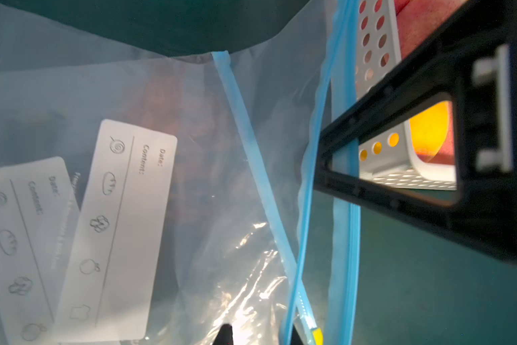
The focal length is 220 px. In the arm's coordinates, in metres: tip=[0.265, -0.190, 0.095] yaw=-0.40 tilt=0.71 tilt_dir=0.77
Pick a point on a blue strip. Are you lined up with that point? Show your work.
Blue strip: pixel (245, 126)
Going straight down, the gripper lands at: (223, 287)
Offset right in the picture ≈ 0.015 m
Offset up in the picture ≈ 0.123 m
Picture right, in the arm's axes = (cos(yaw), sin(yaw)) = (cos(-0.40), sin(-0.40)) = (0.921, -0.389)
Picture up, in the arm's axes = (-sin(yaw), cos(yaw)) = (0.389, 0.921)
Move = offset right · picture right + offset up · picture up = 0.015 · (0.921, -0.389) + 0.123 · (0.389, 0.921) = (0.062, 0.107) m
New position = tip + move = (0.265, -0.190) + (0.062, 0.107) = (0.327, -0.083) m
Length of the move = √(0.062² + 0.107²) = 0.124 m
Lined up (within 0.02 m)? 0.124 ≥ 0.02, so no
